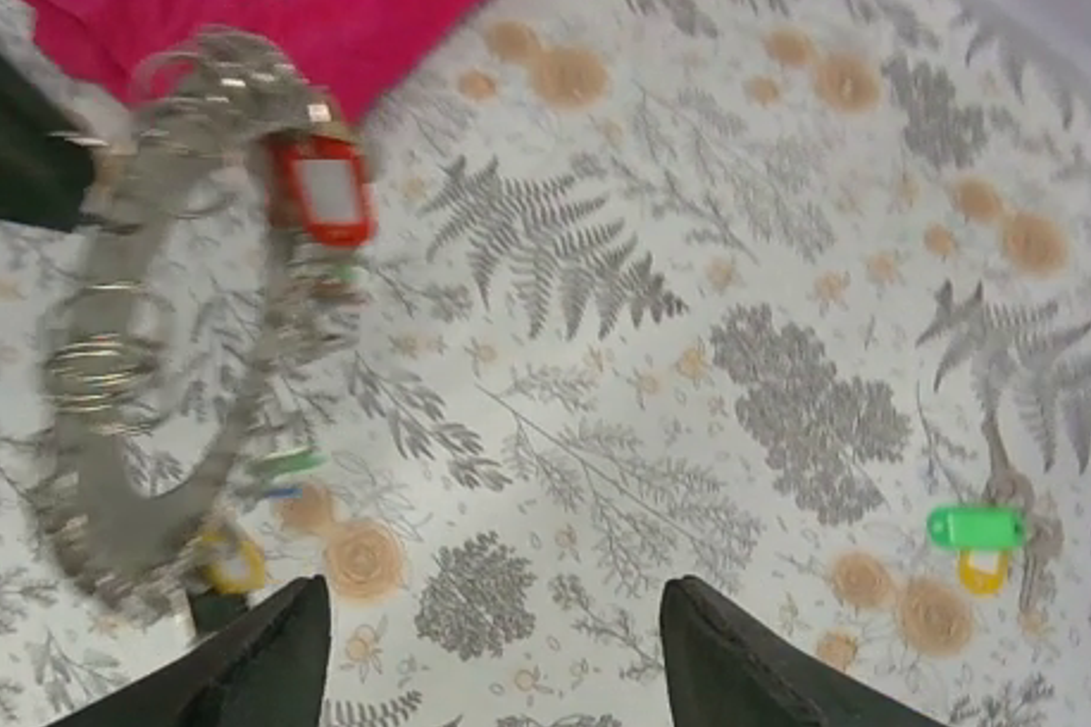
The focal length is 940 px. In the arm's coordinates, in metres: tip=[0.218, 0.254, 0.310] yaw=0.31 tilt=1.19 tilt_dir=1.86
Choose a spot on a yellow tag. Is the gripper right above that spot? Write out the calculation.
Yellow tag: at (982, 578)
Where the gripper would land: (470, 716)
Error right in the picture ≈ 0.262 m
Error up in the picture ≈ 0.070 m
Picture right, in the arm's axes = (cos(yaw), sin(yaw)) = (cos(0.31), sin(0.31)) = (0.952, 0.305)
Picture up, in the arm's axes = (-sin(yaw), cos(yaw)) = (-0.305, 0.952)
Move = error right × picture right + error up × picture up = 0.262 × (0.952, 0.305) + 0.070 × (-0.305, 0.952) = (0.228, 0.147) m
Target = tip + move = (0.218, 0.254) + (0.228, 0.147) = (0.446, 0.401) m
Length of the move = √(0.228² + 0.147²) = 0.271 m
Lined up (within 0.02 m)? 0.271 ≥ 0.02, so no
